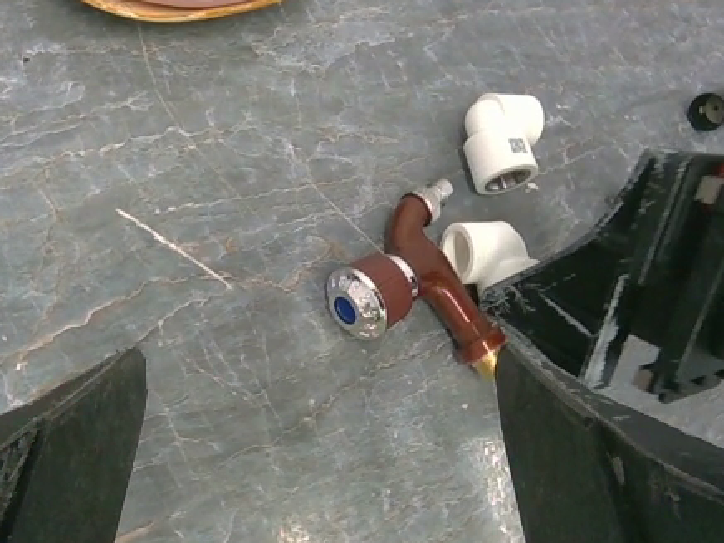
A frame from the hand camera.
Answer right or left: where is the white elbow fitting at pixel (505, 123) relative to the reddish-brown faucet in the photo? right
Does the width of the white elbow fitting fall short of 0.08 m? yes
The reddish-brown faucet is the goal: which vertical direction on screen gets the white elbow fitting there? down
